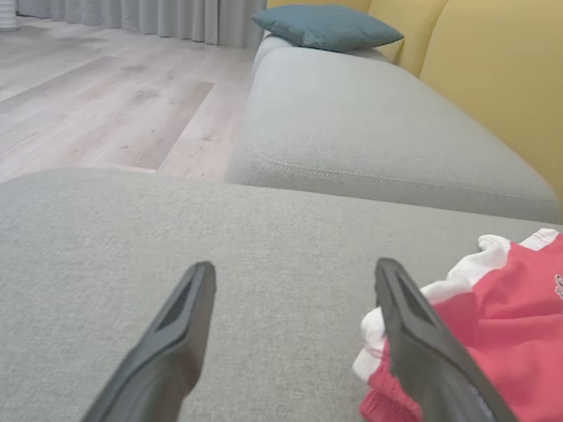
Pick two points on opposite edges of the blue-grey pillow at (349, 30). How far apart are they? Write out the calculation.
Physical size ≈ 65.1 cm
Opposite edges: (253, 16), (404, 38)
Apparent size = sqrt((404 - 253)^2 + (38 - 16)^2) = 153 px
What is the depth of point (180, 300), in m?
0.092
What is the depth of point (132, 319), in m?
0.250
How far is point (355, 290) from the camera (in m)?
0.296
